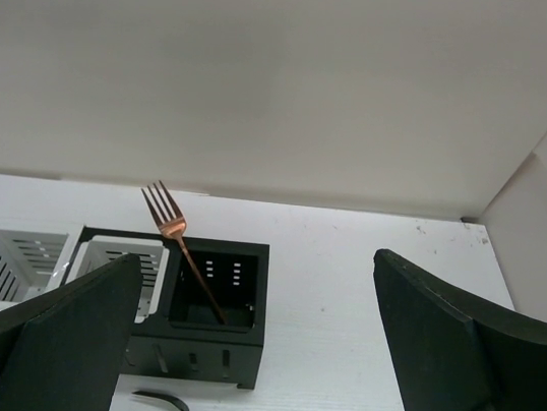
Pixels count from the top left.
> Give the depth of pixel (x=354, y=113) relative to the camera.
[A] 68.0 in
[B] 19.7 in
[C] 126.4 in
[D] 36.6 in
[B]
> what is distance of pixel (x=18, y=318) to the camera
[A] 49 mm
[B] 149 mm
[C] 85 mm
[C]
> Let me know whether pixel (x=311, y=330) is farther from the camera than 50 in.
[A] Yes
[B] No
[B]
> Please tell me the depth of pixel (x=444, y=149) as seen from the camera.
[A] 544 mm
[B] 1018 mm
[A]
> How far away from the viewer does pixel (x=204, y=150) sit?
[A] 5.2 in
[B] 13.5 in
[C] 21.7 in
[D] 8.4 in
[C]
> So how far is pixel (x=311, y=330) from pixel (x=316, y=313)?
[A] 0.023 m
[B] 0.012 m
[A]
